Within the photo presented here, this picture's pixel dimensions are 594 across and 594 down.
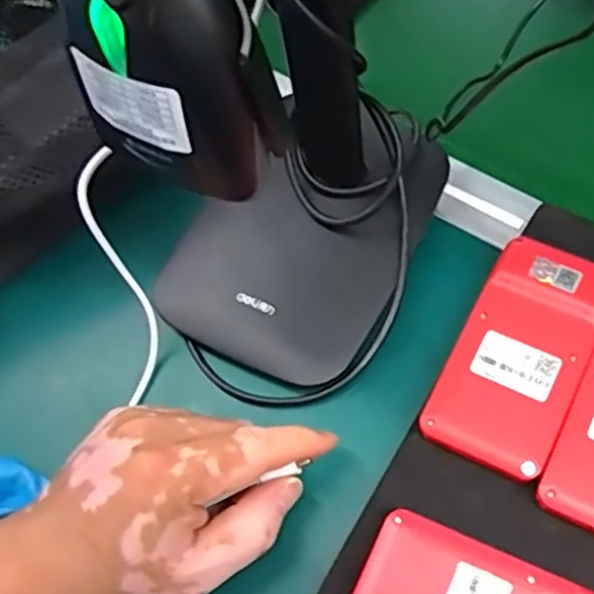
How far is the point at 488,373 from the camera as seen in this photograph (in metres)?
0.333

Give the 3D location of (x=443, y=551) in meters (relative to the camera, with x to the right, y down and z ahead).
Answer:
(0.066, 0.113, 0.299)

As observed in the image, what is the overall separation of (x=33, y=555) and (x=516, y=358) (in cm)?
23.3

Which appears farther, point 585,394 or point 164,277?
point 164,277

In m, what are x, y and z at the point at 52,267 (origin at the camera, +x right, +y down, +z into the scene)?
(-0.136, -0.015, 0.422)

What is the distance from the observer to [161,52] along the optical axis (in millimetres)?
210

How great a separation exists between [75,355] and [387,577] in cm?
21.5

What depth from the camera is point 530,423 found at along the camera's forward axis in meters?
0.319

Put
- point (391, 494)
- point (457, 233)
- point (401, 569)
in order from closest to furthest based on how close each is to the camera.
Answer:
point (401, 569) < point (391, 494) < point (457, 233)

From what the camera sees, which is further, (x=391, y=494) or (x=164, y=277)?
(x=164, y=277)

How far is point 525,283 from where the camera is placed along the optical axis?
34.9cm

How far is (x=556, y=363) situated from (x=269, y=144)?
0.581ft

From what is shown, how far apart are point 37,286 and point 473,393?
25.4cm

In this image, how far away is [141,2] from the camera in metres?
0.198

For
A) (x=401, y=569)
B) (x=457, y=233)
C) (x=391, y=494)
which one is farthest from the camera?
(x=457, y=233)

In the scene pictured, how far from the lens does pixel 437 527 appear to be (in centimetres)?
30.5

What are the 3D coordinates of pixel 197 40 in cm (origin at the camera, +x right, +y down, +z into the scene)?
(-2.6, -7.1, 20.9)

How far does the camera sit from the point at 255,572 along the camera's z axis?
0.337m

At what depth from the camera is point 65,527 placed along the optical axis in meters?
0.297

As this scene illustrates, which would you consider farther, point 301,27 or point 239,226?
point 239,226

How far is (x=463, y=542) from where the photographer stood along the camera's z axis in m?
0.300

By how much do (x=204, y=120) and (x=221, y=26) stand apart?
2.8 cm

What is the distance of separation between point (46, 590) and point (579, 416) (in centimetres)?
24.6
